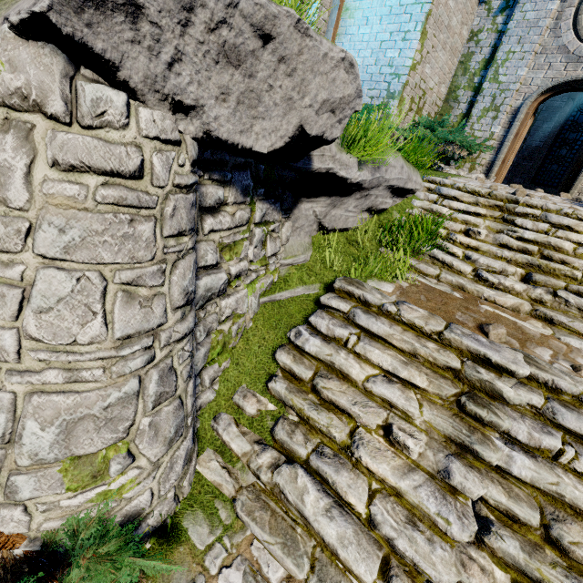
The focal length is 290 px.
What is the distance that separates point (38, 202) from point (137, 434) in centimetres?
172

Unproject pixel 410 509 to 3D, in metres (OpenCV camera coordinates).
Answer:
(1.13, 2.07, 2.77)

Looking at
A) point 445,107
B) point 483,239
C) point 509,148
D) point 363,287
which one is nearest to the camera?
point 363,287

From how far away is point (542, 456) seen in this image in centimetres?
303

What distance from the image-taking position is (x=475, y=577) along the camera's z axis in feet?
7.89

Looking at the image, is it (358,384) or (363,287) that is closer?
(358,384)

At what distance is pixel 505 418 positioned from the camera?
10.1ft

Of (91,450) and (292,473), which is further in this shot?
(292,473)

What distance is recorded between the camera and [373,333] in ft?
13.1

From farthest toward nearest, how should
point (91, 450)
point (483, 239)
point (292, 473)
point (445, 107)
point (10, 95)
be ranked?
point (445, 107), point (483, 239), point (292, 473), point (91, 450), point (10, 95)

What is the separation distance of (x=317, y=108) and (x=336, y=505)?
3702 mm

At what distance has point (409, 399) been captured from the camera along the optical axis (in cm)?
331

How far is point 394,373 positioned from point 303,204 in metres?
2.96

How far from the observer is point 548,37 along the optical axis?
802 centimetres

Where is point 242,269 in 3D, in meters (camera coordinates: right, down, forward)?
(-0.61, -0.28, 3.66)

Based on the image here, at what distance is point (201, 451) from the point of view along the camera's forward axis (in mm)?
3219

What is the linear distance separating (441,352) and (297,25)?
11.8 ft

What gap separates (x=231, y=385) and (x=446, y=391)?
2550mm

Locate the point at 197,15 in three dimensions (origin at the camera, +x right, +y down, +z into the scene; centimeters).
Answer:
(-59, -172, 182)

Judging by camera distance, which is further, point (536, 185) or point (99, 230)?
point (536, 185)

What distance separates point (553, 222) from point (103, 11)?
753 centimetres

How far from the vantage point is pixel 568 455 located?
2885mm

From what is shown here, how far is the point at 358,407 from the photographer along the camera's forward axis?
3.29 metres
